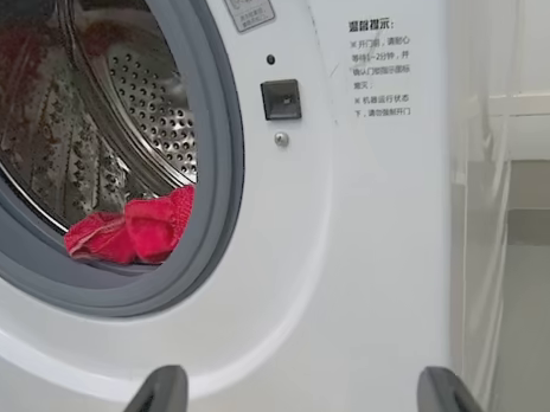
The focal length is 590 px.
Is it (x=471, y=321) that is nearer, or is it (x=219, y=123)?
(x=219, y=123)

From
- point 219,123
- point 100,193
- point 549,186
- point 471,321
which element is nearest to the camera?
point 219,123

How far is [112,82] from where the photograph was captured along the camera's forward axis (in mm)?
899

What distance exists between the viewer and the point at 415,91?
31.9 centimetres

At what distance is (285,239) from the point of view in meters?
0.407

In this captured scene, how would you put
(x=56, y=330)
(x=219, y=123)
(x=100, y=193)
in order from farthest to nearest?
(x=100, y=193), (x=56, y=330), (x=219, y=123)

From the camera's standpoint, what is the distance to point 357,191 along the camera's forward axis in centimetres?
35.1

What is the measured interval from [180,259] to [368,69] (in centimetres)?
20.6

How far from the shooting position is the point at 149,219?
53.7cm

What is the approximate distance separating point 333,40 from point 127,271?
32.2 cm

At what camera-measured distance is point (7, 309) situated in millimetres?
568

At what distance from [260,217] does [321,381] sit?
130 mm

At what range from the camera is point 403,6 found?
0.307m

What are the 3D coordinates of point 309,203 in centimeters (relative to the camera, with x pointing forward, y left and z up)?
(38.6, -2.2, 0.1)

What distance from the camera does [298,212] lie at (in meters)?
0.393

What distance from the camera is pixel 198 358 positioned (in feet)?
1.601

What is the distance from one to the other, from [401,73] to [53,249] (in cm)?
40.4

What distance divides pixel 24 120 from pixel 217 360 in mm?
476

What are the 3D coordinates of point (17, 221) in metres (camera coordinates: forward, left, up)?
(0.594, 0.258, -0.017)

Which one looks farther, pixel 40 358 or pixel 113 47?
pixel 113 47

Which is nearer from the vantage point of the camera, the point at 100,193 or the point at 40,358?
the point at 40,358

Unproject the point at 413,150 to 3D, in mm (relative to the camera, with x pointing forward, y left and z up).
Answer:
(330, -75, 29)

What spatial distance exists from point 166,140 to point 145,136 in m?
0.036
